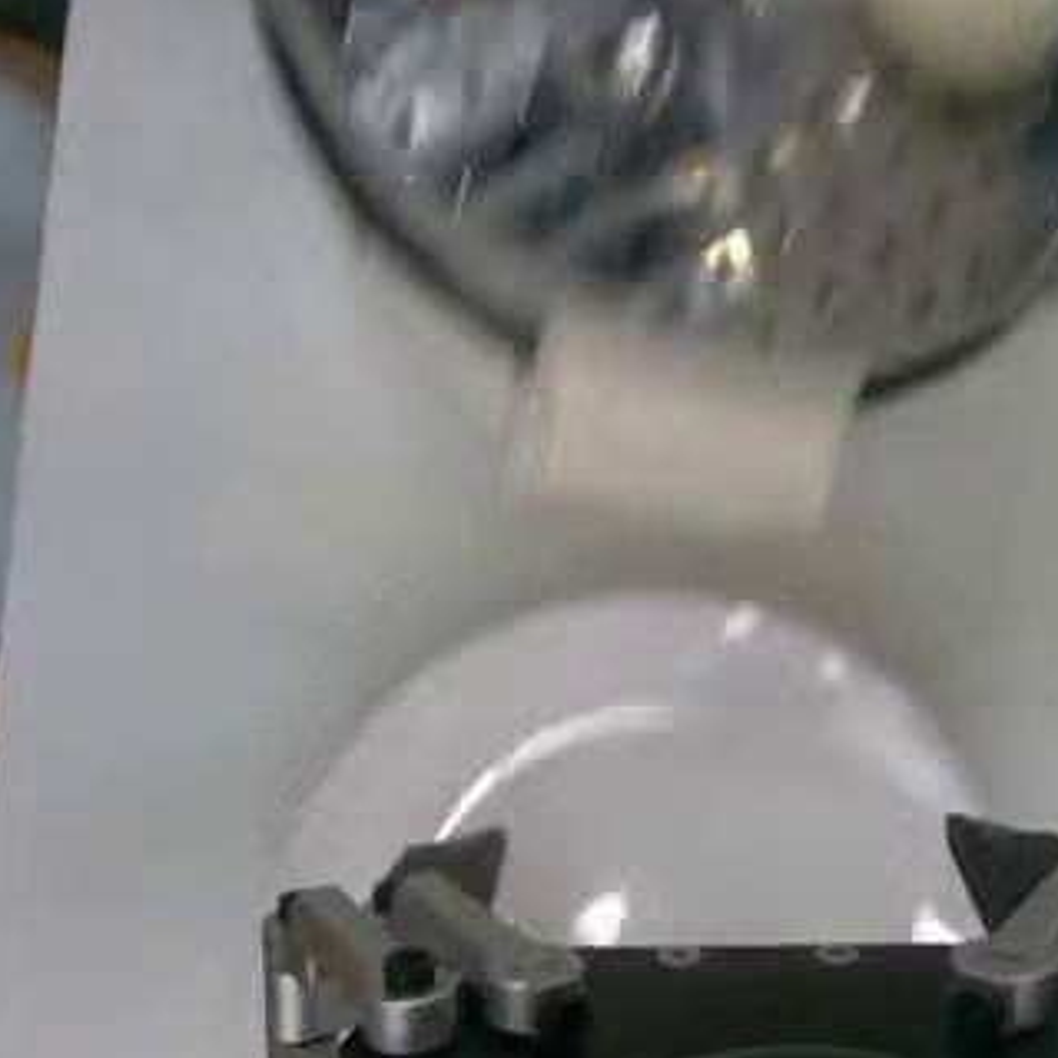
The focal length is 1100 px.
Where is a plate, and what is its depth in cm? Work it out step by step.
Position in the image: (714, 774)
Opposite edges: (339, 769), (960, 769)
Size in the image = 960 - 339 = 621 px
Actual size ~ 26.1 cm
Depth = focal length * actual size / size in the image = 1100 * 26.1 / 621 = 46.2 cm
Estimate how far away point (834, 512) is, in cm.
49.9
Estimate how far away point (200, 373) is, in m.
0.458
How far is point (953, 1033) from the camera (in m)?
0.147
